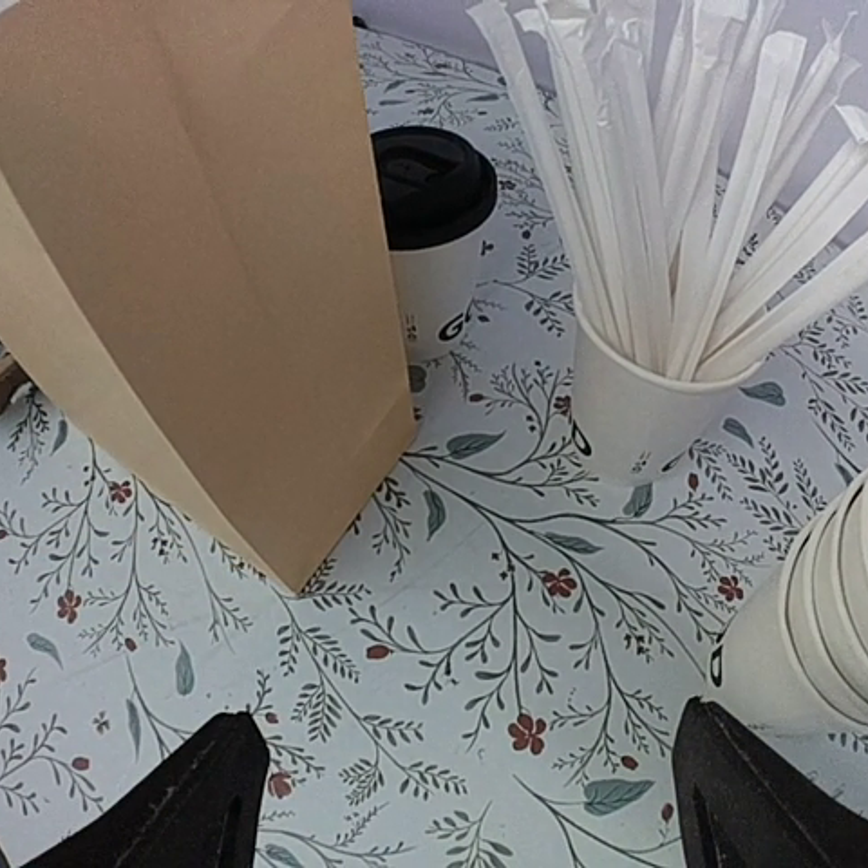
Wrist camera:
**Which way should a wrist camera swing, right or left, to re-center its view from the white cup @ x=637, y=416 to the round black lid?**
left

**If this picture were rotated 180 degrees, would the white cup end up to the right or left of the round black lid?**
left

